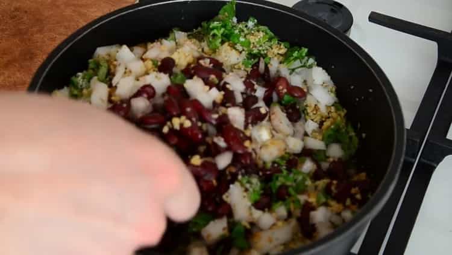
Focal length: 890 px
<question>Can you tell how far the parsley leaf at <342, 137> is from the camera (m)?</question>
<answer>About 0.537 metres</answer>
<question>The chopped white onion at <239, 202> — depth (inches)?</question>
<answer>About 19.3 inches</answer>
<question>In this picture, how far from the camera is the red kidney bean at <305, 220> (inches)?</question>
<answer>About 19.2 inches</answer>
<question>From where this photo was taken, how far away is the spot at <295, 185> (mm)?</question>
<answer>About 501 millimetres</answer>
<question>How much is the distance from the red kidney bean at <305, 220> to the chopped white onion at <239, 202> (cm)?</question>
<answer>About 3.8 centimetres</answer>
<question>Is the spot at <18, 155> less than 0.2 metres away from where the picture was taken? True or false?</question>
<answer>False</answer>
